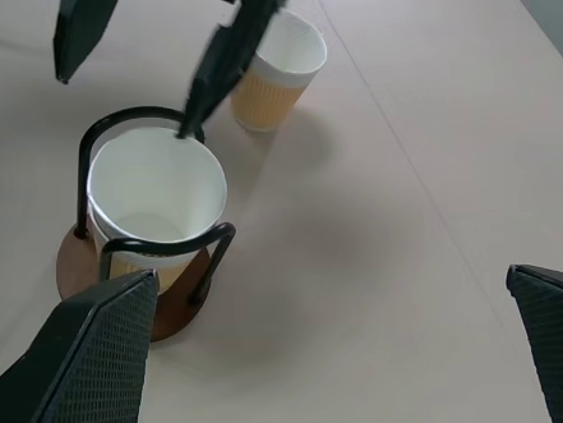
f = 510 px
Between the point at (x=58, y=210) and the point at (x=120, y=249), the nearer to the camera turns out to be the point at (x=120, y=249).
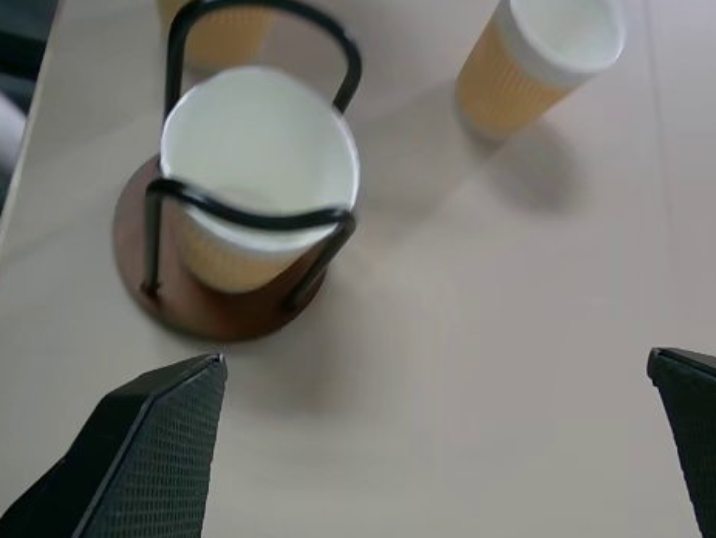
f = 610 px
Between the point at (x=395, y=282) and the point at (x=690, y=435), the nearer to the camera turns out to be the point at (x=690, y=435).
